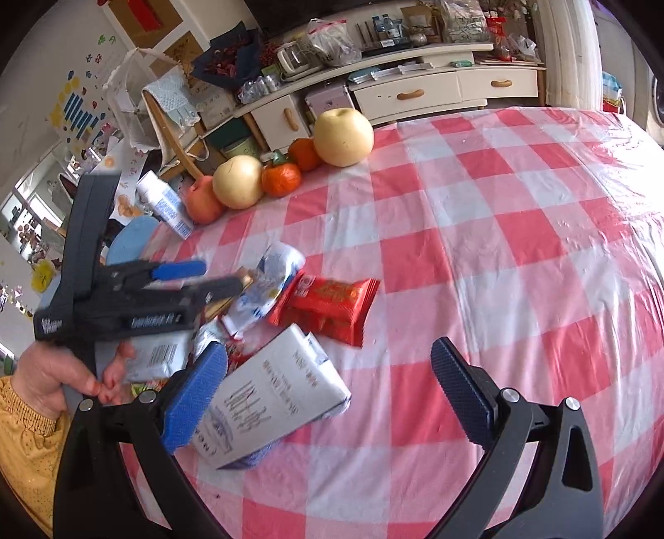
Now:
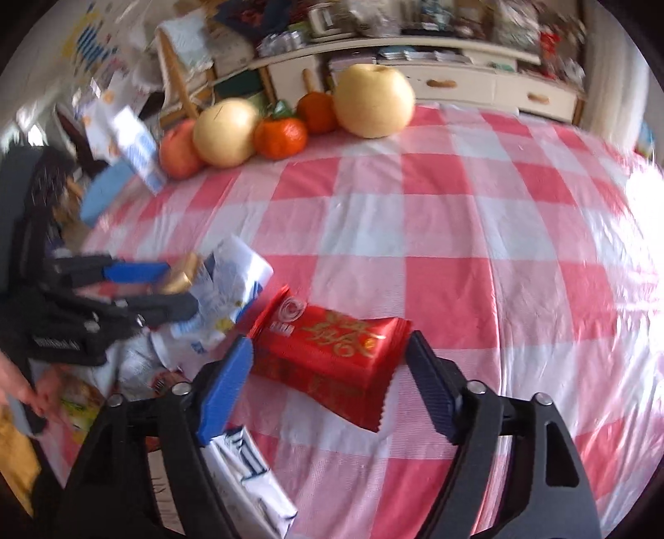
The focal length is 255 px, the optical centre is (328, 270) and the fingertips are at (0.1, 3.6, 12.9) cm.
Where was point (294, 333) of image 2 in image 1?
[308, 294]
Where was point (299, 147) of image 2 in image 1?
[296, 184]
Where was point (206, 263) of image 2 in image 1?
[259, 265]
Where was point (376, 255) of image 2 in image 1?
[360, 244]
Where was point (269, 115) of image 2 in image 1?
[269, 163]
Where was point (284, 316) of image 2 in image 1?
[302, 286]
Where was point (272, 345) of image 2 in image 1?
[296, 303]
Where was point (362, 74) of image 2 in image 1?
[330, 119]
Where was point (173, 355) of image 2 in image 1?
[238, 323]
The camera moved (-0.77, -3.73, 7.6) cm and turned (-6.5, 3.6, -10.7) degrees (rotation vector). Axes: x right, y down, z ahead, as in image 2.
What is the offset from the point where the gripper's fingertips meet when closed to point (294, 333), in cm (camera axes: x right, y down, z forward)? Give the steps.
Match in image 1: (308, 294)
Lens distortion: small
Corrected for the turn = (308, 294) rotated by (6.5, -3.6, 10.7) degrees = (291, 260)
Parallax in y = 260 - 333 = -73 px
Pixels from centre = 260 - 270 = -10 px
Depth = (focal length * move down - pixels from centre * move ahead) / parallax = (255 * (-3.73) - (-10) * 7.6) / (-73) = (-951.15 - (-76)) / (-73) = -875.15 / (-73) = 12.0 cm
Right of the camera = (x - centre x) * depth / focal length = (294 - 328) * 12.0 / 255 = -1.6 cm
Down from the camera = (y - centre y) * depth / focal length = (333 - 270) * 12.0 / 255 = 3.0 cm
From the fingertips = (right, down, depth) - fingertips = (-1.6, 3.0, 12.0) - (0.1, 3.6, 12.9) = (-1.7, -0.6, -0.9) cm
If I closed now, would that point be between the fingertips? yes
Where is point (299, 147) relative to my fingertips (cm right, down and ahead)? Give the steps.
Match in image 1: (296, 184)
Lens distortion: small
Corrected for the turn = (296, 184) rotated by (6.5, -3.6, 10.7) degrees = (298, 143)
Parallax in y = 143 - 147 = -4 px, too small to triangulate
Estimated depth: about 23.2 cm
Right of the camera: about -2.9 cm
Down from the camera: about -12.3 cm
From the fingertips = (right, down, depth) - fingertips = (-2.9, -12.3, 23.2) - (0.1, 3.6, 12.9) = (-3.0, -15.9, 10.3) cm
If I closed now, would that point be between the fingertips? no
